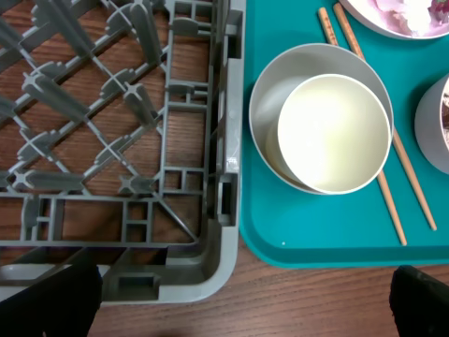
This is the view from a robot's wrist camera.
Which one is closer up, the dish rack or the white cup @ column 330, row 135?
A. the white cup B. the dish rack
B
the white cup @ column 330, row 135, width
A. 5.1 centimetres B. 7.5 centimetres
B
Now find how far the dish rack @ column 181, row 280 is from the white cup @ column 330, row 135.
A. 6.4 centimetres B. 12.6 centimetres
B
